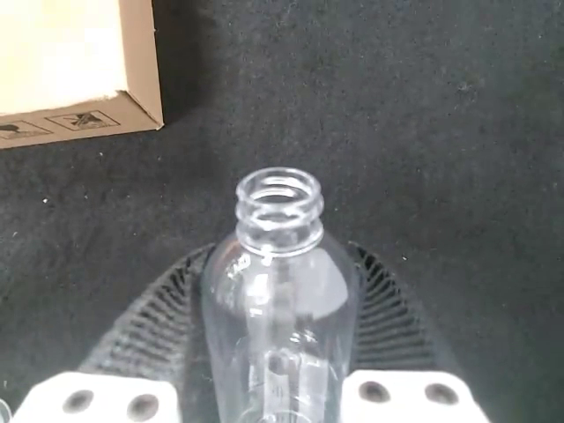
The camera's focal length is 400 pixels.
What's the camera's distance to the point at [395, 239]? The distance between the camera and the point at [395, 239] comes out to 19.6 centimeters.
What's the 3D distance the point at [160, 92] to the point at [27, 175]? The point at [160, 92] and the point at [27, 175] are 8.0 centimeters apart.
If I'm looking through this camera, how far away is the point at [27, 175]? The depth of the point at [27, 175] is 20.3 centimeters.
